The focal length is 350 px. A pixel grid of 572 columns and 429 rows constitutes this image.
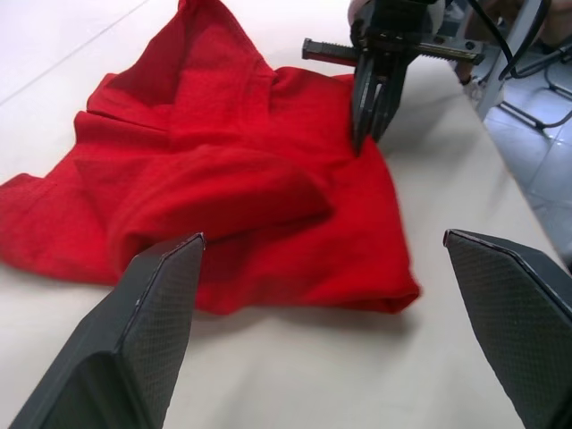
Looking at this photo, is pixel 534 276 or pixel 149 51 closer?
pixel 534 276

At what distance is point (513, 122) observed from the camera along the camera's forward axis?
109.3cm

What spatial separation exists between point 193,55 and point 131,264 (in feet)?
0.867

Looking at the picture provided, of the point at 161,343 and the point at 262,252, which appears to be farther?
the point at 262,252

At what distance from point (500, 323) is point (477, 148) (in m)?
0.196

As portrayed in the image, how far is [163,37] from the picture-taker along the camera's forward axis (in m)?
0.283

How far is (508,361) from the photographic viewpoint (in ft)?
0.238

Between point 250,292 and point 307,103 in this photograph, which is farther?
point 307,103

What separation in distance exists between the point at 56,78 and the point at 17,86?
3.4cm

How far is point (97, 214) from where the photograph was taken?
0.200 metres

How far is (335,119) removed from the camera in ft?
0.833

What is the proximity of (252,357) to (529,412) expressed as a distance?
0.340 ft

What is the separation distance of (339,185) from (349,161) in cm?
2.6

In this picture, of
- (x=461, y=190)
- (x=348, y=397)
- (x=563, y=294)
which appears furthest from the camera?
(x=461, y=190)

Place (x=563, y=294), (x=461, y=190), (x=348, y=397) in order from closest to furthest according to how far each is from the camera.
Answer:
(x=563, y=294) → (x=348, y=397) → (x=461, y=190)

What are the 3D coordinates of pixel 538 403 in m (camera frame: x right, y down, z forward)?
(0.047, 0.035, 0.064)

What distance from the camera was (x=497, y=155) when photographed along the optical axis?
23.7cm

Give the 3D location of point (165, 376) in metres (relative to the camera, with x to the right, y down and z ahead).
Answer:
(-0.024, 0.032, 0.069)

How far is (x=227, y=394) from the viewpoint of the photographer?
0.137 meters

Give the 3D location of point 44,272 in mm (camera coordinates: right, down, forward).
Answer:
(-121, 29, 174)

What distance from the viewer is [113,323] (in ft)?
0.193

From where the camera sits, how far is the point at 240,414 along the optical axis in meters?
0.132

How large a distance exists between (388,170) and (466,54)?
96 millimetres
